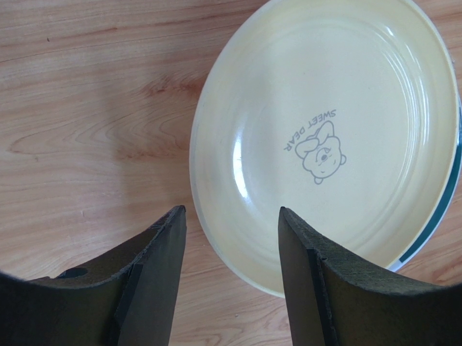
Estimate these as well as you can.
From the end effector fingertips to the top plate at (x=326, y=137) it is 0.106 meters.
